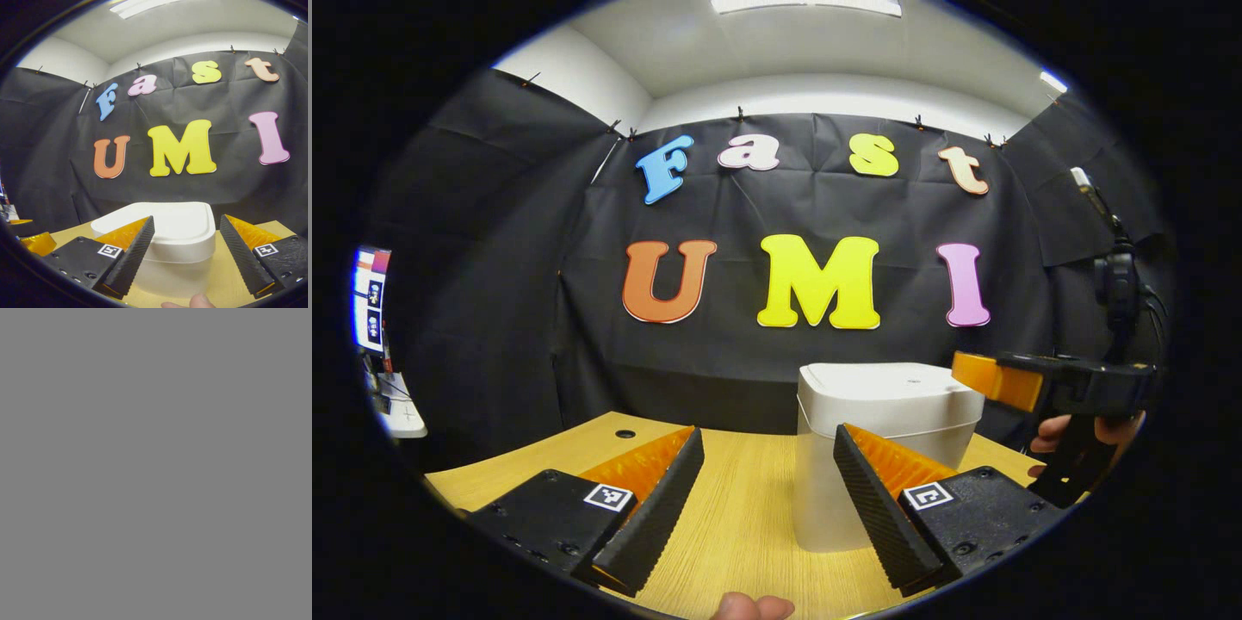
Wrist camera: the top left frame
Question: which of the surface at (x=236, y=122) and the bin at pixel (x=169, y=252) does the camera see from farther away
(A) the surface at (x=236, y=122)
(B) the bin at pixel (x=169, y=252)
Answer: A

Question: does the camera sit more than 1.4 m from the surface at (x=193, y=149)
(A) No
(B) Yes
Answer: A

